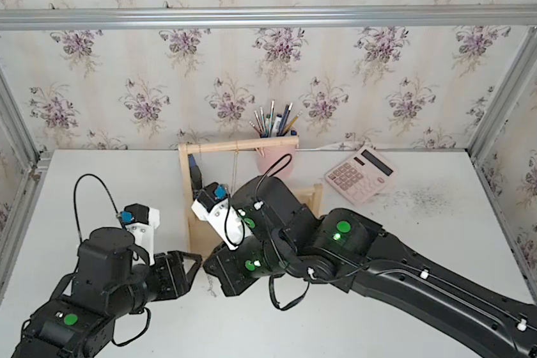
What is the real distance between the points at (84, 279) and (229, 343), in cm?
41.7
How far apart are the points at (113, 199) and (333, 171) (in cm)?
64.8
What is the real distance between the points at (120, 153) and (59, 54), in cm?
29.7
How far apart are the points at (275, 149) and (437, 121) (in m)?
0.448
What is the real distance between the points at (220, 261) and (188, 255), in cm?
11.5
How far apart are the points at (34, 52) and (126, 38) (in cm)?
21.2
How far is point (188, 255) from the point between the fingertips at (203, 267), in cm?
2.9
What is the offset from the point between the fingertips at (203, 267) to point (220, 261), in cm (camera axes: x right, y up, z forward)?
3.1, 2.3, -10.3
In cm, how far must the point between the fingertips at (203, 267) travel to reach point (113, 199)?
17.0
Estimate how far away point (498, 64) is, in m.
1.072
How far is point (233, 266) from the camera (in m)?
0.627
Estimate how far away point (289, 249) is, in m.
0.539
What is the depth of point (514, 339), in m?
0.434
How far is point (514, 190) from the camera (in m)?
1.134
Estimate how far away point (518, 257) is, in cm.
109.2
